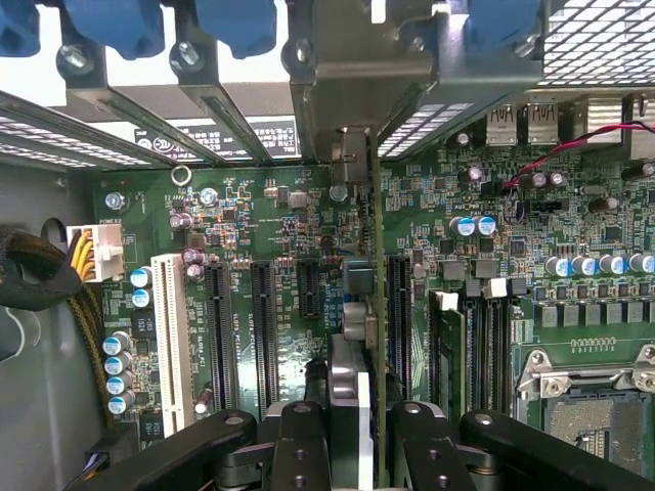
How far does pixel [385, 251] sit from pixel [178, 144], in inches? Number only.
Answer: 3.9
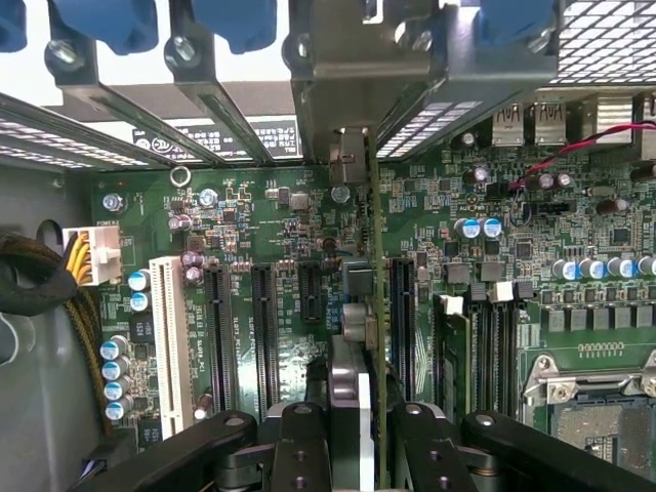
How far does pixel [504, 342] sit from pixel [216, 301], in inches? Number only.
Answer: 5.1
